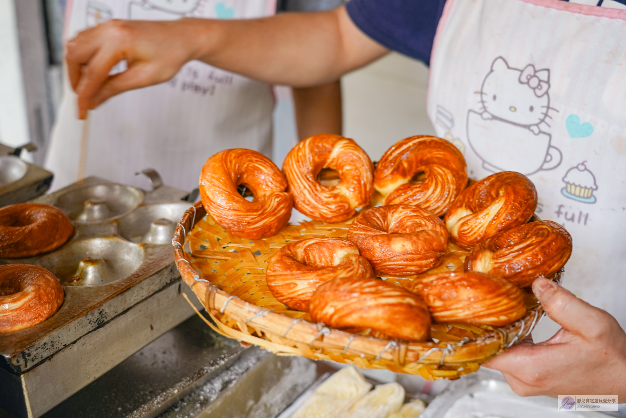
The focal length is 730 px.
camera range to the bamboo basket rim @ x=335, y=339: 57.0 cm.
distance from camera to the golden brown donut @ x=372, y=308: 58.5 cm.
